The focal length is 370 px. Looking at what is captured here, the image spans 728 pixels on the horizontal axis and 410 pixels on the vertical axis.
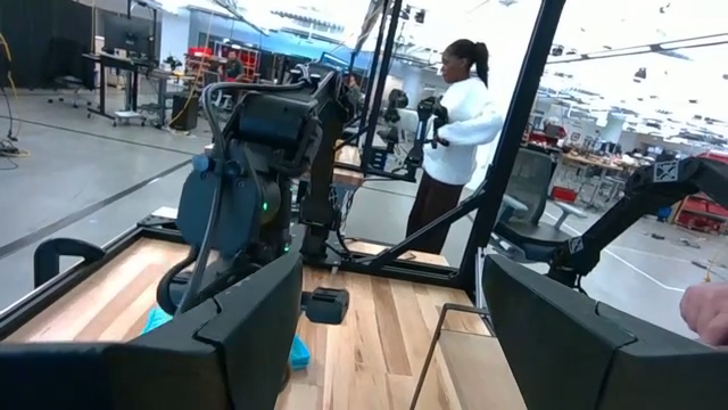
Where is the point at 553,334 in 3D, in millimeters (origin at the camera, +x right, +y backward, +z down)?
(38, -74, 26)

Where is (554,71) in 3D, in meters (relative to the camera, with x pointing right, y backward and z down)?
(2.405, -4.672, -1.748)

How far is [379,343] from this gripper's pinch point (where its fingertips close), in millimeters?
549

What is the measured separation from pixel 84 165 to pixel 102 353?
446.4 cm

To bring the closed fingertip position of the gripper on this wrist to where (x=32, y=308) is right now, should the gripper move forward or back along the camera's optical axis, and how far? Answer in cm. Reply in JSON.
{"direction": "forward", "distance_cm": 39.7}

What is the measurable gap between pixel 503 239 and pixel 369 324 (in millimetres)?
2257

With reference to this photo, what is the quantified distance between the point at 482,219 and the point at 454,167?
120.9 cm

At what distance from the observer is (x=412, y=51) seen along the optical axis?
4.683m

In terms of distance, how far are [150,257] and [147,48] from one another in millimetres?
5337

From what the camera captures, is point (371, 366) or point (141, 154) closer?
point (371, 366)

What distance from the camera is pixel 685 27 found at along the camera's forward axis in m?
4.034

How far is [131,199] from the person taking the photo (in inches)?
120.22

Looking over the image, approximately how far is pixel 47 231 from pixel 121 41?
3665 mm

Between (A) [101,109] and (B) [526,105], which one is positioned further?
(A) [101,109]

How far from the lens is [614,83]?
4518 mm

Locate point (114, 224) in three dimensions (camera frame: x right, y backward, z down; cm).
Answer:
(-179.5, -260.1, 12.0)

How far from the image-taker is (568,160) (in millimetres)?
4833

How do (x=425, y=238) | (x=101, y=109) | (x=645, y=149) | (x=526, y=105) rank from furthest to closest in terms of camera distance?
(x=101, y=109)
(x=645, y=149)
(x=425, y=238)
(x=526, y=105)

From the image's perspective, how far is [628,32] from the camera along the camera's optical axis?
422.9 cm

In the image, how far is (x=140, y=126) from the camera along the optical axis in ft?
17.099

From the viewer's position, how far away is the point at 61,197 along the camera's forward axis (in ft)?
9.257

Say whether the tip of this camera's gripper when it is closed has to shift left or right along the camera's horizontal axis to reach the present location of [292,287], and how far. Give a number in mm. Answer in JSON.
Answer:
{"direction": "left", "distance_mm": 29}

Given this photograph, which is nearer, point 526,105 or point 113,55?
point 526,105

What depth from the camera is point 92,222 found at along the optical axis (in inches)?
100.33

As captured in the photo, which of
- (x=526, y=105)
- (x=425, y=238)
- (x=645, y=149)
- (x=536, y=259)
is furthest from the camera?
(x=645, y=149)

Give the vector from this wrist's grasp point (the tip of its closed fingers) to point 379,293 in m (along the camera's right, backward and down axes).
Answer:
(0.017, -0.668, 0.160)

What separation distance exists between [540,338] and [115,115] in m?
6.229
